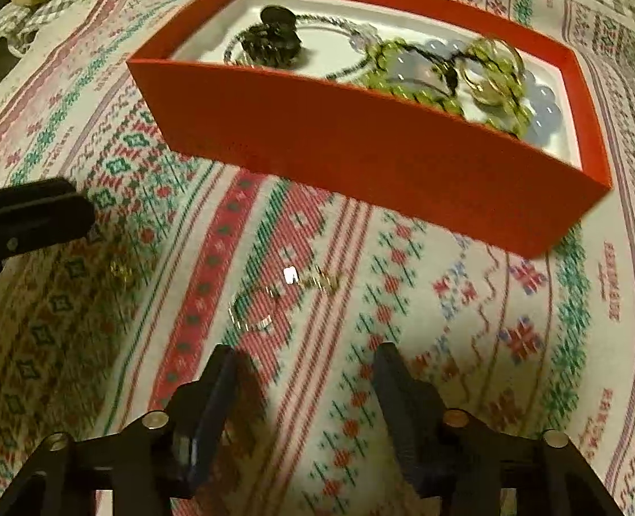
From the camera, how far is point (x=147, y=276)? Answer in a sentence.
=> It's roughly 5.2 inches from the lens.
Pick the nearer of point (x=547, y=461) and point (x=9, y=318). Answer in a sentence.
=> I'd say point (x=547, y=461).
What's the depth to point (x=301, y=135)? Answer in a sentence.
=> It's 4.6 inches away.
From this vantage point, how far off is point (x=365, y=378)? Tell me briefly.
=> About 4.5 inches from the camera.
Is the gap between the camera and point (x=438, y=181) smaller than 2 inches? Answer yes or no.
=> No.
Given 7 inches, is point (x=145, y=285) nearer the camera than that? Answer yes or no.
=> Yes.
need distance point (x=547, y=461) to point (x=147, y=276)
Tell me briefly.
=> Looks like 5.8 inches.
